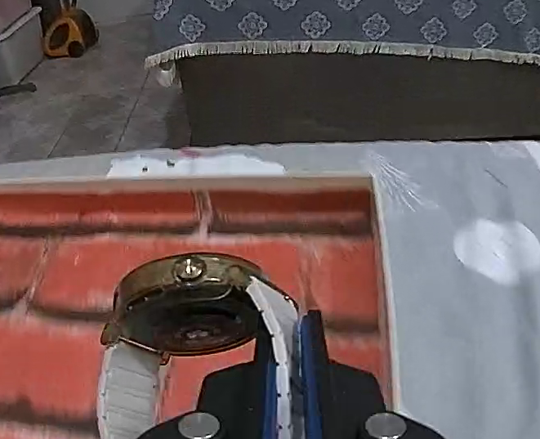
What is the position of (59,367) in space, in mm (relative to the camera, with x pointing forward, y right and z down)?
(269, -123, 87)

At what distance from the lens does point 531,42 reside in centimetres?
138.7

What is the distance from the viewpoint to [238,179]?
34.8 cm

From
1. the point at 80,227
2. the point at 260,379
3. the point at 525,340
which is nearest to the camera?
the point at 260,379

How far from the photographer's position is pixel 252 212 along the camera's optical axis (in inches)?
14.12

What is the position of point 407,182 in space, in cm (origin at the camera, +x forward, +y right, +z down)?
(37.2, 10.4, -2.8)

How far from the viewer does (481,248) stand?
0.31 m

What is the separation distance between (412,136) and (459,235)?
4.577ft

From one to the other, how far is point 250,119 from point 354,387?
1545 millimetres

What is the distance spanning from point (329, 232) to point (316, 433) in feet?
0.86

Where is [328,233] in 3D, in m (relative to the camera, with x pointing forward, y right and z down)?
(0.338, 0.039, 0.009)

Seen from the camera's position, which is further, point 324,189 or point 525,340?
point 324,189

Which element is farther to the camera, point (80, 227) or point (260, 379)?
point (80, 227)

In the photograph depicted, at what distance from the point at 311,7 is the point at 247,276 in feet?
4.53

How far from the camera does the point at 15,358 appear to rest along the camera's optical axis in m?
0.27

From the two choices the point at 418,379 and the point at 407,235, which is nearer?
the point at 418,379

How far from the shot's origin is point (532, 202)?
13.22 inches

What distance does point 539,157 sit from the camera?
1.245ft

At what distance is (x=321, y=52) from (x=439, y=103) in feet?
1.42

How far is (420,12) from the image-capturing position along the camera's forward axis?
4.429ft

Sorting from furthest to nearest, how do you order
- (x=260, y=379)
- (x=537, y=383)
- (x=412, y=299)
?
(x=412, y=299) > (x=537, y=383) > (x=260, y=379)

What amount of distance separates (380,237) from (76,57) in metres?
3.02

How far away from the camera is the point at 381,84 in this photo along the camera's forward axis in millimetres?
1511
